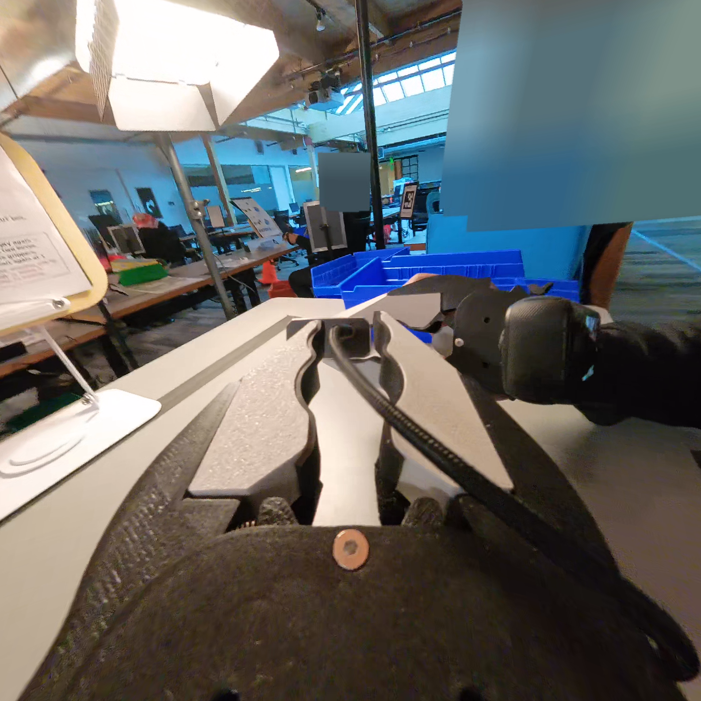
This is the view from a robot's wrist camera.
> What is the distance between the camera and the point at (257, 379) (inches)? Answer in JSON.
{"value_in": 3.7}
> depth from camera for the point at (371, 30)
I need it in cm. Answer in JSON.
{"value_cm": 455.0}
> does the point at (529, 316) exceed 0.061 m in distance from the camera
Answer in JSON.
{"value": true}
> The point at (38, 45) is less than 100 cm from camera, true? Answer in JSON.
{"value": false}
